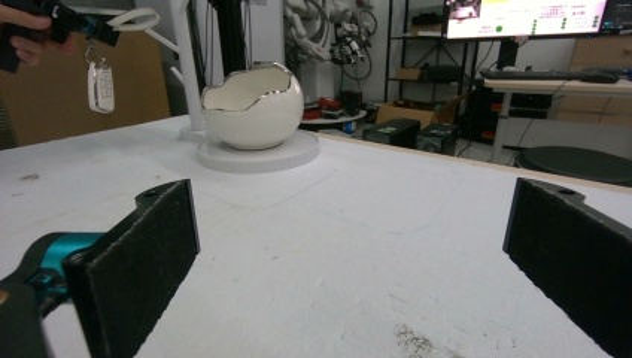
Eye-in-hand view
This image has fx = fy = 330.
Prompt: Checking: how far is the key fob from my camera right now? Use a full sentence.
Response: Relative to the camera, the key fob sits at a depth of 40.8 cm.

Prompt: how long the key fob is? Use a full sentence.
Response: The estimate for the length of the key fob is 6.5 cm.

